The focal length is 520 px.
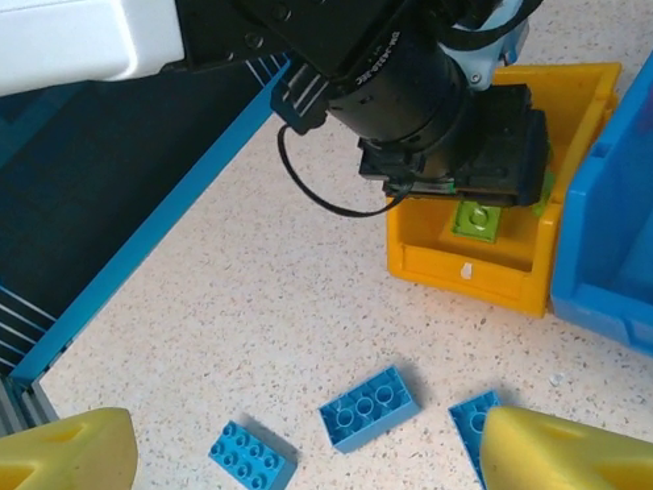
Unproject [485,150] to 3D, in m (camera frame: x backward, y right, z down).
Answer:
(-0.281, 0.085, -0.051)

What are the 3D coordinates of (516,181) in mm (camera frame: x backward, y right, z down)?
(-270, 98, -33)

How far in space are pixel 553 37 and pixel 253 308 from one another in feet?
1.317

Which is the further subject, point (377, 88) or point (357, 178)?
point (357, 178)

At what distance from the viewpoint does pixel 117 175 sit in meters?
0.640

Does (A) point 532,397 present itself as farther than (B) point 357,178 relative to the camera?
No

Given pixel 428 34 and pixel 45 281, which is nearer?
pixel 428 34

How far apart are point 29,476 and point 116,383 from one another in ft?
1.611

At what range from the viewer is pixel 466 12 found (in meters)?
0.211

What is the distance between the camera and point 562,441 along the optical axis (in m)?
0.077

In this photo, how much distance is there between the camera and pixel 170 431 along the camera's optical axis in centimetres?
44.6

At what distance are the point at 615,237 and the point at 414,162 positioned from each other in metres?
0.155

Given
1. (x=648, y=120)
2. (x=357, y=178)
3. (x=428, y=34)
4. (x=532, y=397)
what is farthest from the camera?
(x=357, y=178)

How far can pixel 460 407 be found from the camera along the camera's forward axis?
0.332m

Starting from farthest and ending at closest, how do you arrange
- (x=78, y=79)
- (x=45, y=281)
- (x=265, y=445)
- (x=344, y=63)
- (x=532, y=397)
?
(x=45, y=281) → (x=265, y=445) → (x=532, y=397) → (x=344, y=63) → (x=78, y=79)

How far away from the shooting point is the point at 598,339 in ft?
1.118

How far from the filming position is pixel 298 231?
1.715 ft

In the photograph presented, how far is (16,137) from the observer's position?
0.546 metres

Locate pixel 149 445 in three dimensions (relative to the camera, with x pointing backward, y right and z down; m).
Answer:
(-0.448, -0.157, 0.178)

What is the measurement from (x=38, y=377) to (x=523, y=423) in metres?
0.634

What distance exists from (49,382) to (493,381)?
0.474 meters

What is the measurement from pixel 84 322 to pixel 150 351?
154mm

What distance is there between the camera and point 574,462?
0.230ft
